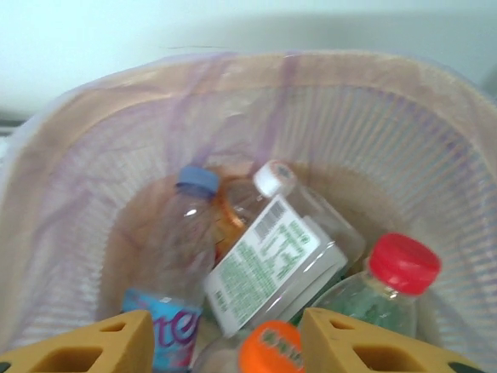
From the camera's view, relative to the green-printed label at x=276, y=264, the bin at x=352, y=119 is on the right.
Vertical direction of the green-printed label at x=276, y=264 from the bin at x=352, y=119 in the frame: down
